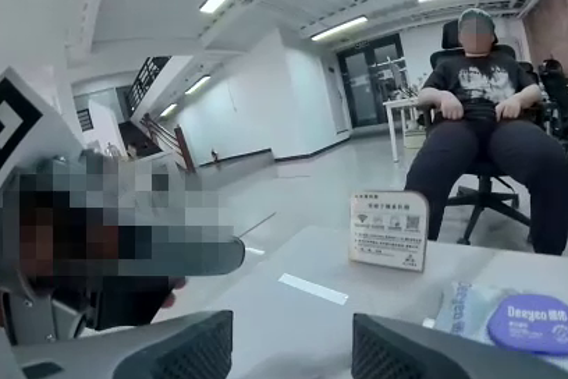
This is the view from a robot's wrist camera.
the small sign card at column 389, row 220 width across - 111 mm
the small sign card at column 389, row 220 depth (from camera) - 290 mm
